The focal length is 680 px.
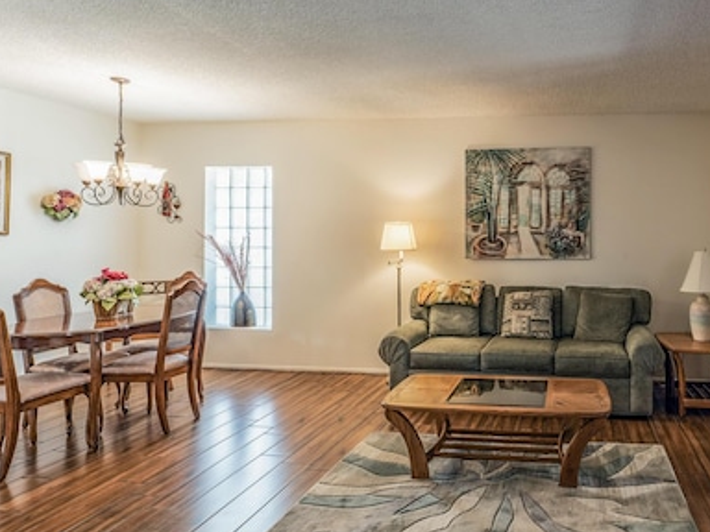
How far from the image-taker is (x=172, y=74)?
500 cm

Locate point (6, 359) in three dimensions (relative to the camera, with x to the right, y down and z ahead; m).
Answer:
(-1.85, 0.50, 3.77)

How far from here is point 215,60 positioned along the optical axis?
15.0 ft

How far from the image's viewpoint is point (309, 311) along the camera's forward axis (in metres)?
6.85

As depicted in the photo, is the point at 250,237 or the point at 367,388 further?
the point at 250,237

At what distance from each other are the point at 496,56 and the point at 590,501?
272 cm

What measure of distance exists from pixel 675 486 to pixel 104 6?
3837 mm

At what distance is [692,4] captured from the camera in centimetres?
326

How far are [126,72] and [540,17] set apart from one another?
295 centimetres

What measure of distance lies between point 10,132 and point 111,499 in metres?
3.49

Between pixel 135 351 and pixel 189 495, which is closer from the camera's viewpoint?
pixel 189 495

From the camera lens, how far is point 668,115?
5955 millimetres

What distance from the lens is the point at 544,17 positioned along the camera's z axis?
3.52 metres

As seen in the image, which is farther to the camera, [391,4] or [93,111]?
[93,111]

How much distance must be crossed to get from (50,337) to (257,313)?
10.1 feet

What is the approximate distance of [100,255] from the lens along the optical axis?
263 inches

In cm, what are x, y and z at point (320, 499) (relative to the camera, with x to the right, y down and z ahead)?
(-17, 116, 335)

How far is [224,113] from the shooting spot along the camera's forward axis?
21.4 ft

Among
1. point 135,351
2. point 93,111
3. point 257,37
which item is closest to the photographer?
point 257,37

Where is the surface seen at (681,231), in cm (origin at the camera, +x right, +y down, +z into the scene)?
(296, -31, 592)

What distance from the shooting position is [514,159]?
20.5 ft

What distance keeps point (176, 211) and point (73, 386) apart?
10.7ft

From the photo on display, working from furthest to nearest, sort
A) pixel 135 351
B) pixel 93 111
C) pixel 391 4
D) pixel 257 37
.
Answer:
pixel 93 111 → pixel 135 351 → pixel 257 37 → pixel 391 4
